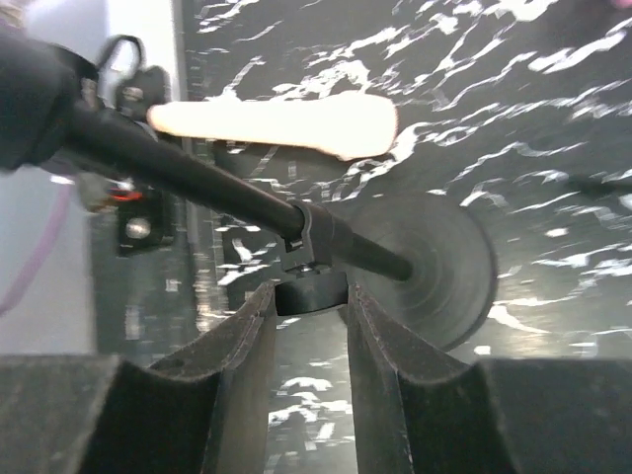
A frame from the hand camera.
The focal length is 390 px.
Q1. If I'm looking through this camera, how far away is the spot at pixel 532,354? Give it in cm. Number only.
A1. 24.3

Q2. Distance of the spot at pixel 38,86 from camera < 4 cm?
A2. nope

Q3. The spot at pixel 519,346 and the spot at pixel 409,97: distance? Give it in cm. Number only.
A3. 19.7

